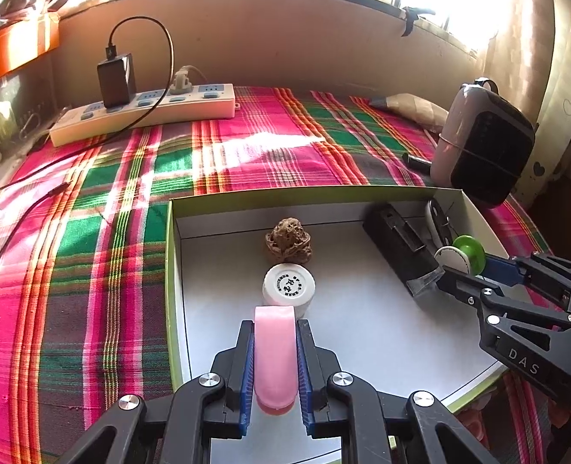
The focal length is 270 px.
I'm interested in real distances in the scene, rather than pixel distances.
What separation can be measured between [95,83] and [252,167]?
1.362 ft

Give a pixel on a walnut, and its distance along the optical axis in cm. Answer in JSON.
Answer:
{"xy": [288, 244], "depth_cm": 14.1}

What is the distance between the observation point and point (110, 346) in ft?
0.362

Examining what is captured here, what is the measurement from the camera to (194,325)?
12.7 centimetres

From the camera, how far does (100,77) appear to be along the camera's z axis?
0.223 meters

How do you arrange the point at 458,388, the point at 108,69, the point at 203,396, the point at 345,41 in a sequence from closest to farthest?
the point at 203,396 < the point at 458,388 < the point at 108,69 < the point at 345,41

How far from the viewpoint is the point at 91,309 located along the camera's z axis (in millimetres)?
122

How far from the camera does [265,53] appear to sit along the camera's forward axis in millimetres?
412

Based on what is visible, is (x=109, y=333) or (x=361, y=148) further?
(x=361, y=148)

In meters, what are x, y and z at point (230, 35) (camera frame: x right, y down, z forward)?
(-0.092, -0.357, 0.373)

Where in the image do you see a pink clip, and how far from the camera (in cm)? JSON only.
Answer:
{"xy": [274, 355], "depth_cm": 9.8}

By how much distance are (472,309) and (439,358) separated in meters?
0.059

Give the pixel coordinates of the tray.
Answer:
(174, 270)

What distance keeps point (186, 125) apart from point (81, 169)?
129 millimetres

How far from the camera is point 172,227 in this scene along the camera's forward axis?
0.140 meters

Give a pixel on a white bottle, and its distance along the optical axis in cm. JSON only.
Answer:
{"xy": [289, 289], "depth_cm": 13.0}

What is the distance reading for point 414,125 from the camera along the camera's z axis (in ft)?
1.332

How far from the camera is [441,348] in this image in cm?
13.7

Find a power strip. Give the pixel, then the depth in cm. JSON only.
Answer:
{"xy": [167, 113], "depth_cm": 27.1}

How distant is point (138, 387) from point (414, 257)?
0.179 m

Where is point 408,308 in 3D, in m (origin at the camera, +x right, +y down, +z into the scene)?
(0.081, 0.048, 0.154)

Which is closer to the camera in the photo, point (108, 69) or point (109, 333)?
point (109, 333)

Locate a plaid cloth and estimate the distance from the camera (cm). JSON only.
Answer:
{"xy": [101, 209], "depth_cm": 17.4}
